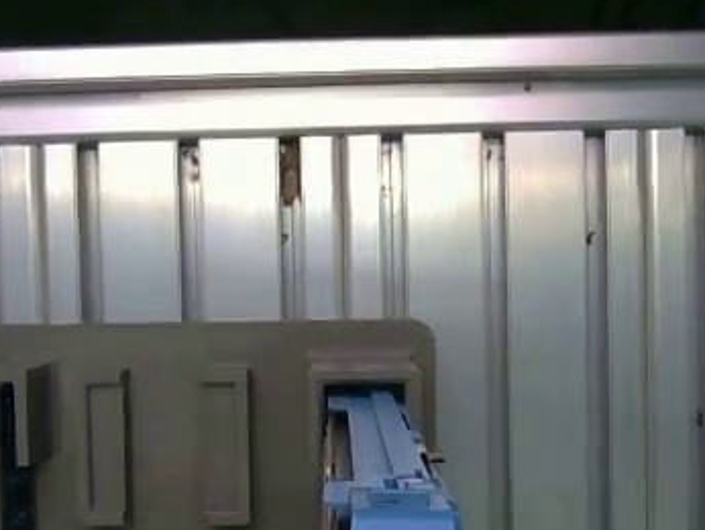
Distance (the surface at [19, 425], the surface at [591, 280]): 22 centimeters
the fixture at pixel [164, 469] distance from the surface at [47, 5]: 104 centimeters
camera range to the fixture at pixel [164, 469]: 31 centimeters
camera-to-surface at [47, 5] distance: 117 centimeters
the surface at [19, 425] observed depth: 29 centimeters
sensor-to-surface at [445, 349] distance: 32 centimeters
